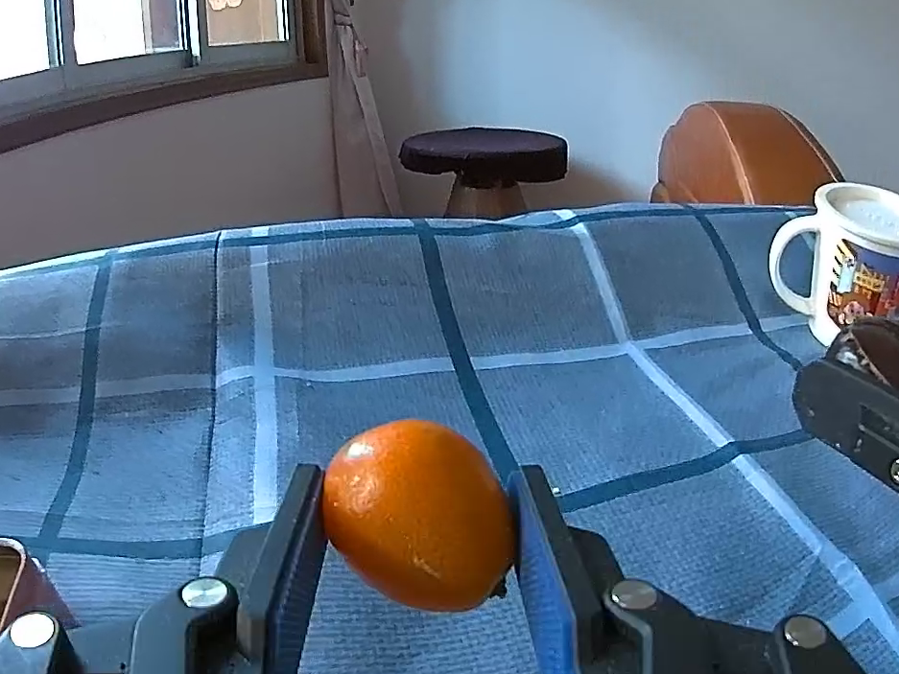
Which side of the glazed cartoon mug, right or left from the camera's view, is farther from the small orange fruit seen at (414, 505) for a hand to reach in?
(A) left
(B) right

B

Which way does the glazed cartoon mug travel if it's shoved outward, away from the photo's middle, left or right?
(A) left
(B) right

B

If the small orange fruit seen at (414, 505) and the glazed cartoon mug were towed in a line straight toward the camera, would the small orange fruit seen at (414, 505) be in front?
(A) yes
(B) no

A

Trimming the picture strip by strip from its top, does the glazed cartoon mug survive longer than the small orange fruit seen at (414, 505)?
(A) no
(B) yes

A

